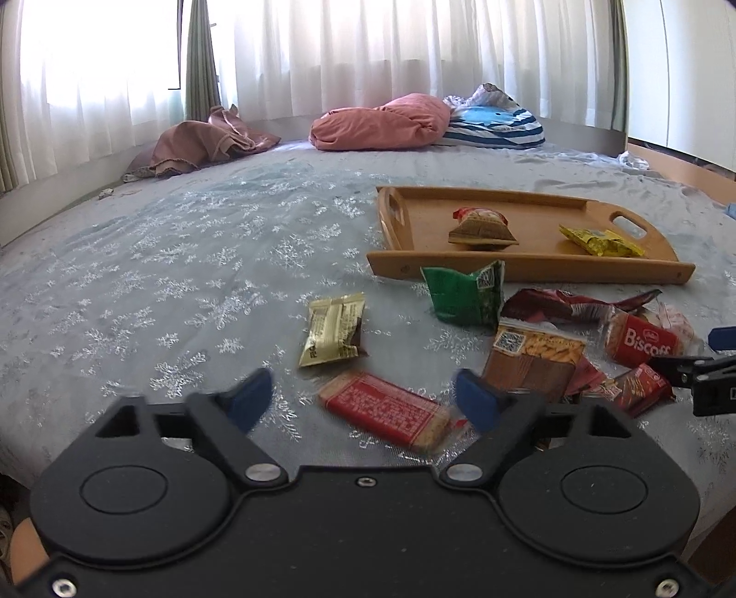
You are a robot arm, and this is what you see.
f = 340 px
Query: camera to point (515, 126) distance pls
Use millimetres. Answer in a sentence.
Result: Along the camera's viewing axis, point (515, 126) is 1213mm out.
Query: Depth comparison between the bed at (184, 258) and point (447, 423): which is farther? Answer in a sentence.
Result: Measured from the camera, the farther of the bed at (184, 258) and point (447, 423) is the bed at (184, 258).
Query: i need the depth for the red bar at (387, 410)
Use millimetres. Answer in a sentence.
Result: The red bar at (387, 410) is at a depth of 158mm.
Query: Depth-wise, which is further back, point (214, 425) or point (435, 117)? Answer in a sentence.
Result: Seen from the camera, of point (214, 425) and point (435, 117) the further one is point (435, 117).
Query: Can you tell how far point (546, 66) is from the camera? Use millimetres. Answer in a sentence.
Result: The distance from the camera to point (546, 66) is 1322mm.
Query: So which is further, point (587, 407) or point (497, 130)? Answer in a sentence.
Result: Of point (587, 407) and point (497, 130), the more distant from the viewpoint is point (497, 130).
